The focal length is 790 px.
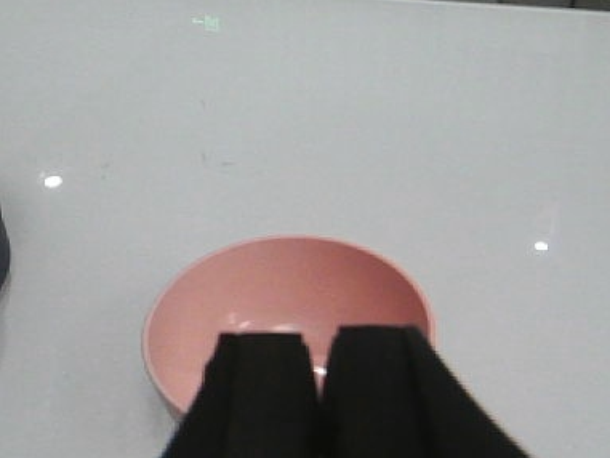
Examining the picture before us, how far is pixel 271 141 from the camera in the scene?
0.63 metres

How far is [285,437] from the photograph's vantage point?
0.09 m

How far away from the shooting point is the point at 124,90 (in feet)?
2.32

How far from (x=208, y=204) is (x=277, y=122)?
0.425 feet

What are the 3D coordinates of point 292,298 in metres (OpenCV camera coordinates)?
(-0.007, 0.037, 0.426)

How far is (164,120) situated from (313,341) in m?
0.31

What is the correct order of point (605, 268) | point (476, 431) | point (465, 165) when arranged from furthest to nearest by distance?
point (465, 165)
point (605, 268)
point (476, 431)

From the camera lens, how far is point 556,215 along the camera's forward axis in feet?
1.76

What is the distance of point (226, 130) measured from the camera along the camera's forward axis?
25.31 inches

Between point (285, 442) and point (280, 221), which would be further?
point (280, 221)

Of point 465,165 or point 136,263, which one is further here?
point 465,165

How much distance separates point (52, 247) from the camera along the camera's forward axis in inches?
20.31

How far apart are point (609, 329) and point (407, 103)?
0.29 meters

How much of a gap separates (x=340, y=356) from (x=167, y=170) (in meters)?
0.51

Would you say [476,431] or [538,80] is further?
[538,80]

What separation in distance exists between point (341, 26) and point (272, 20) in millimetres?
78

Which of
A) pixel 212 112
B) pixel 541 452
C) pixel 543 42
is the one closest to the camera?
pixel 541 452

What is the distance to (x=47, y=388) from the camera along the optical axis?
0.42 meters

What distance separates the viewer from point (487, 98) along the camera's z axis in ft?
2.24

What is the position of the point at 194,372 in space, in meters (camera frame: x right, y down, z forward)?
(-0.054, 0.070, 0.391)

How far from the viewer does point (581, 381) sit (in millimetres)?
417

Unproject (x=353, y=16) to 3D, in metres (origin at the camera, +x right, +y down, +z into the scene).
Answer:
(0.052, -0.231, 0.844)

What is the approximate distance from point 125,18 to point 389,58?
0.994 feet
